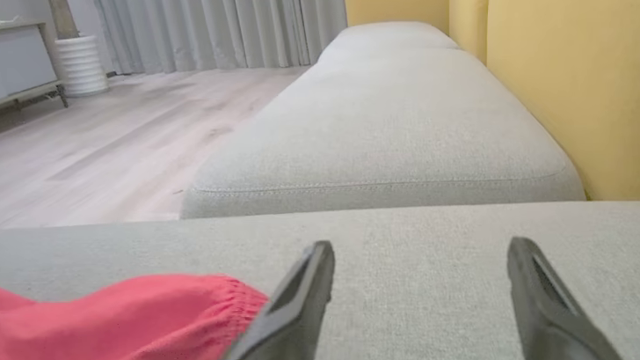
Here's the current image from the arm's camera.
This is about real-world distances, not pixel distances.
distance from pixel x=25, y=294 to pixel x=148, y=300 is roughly 7.9 inches
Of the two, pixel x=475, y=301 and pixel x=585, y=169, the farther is pixel x=585, y=169.
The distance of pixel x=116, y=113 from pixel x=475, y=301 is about 108.1 inches.
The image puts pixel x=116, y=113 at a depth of 105.9 inches.
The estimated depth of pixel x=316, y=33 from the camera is 142.5 inches.
